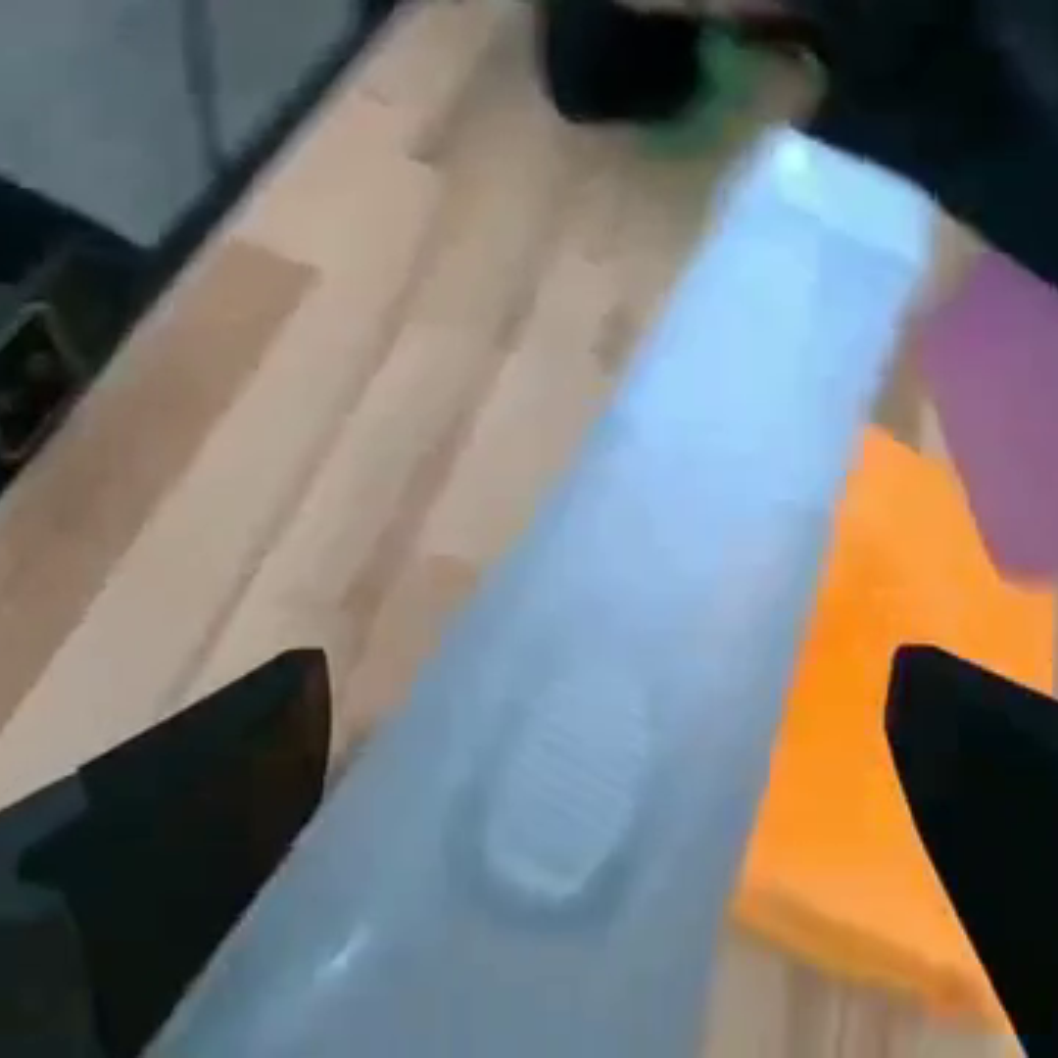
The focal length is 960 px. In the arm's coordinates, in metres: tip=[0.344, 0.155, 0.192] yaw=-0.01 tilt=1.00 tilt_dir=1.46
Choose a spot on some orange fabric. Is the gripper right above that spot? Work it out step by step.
Orange fabric: at (839, 891)
Where the gripper would land: (462, 1017)
Offset right in the image: about 0.112 m
Offset up in the image: about 0.033 m
Image right, in the arm's axes = (cos(yaw), sin(yaw)) = (cos(-0.01), sin(-0.01)) = (1.000, -0.010)
Image up, in the arm's axes = (-sin(yaw), cos(yaw)) = (0.010, 1.000)
Move = offset right * image right + offset up * image up = 0.112 * (1.000, -0.010) + 0.033 * (0.010, 1.000) = (0.112, 0.032) m
Goal = tip + move = (0.344, 0.155) + (0.112, 0.032) = (0.456, 0.187) m
Distance to move = sqrt(0.112^2 + 0.032^2) = 0.116 m
Lined up (within 0.02 m)? 0.116 >= 0.02, so no
